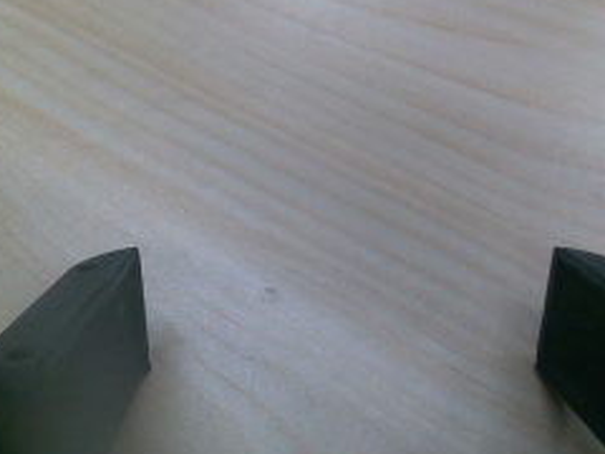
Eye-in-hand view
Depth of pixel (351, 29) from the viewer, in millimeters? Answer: 151 millimeters
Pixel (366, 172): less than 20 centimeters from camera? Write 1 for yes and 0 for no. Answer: 1
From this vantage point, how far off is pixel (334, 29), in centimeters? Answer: 15.1 centimeters
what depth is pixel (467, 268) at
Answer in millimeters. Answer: 113 millimeters
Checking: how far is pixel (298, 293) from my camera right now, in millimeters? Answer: 110 millimeters
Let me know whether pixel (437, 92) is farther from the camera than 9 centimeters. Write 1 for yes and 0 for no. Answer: 1
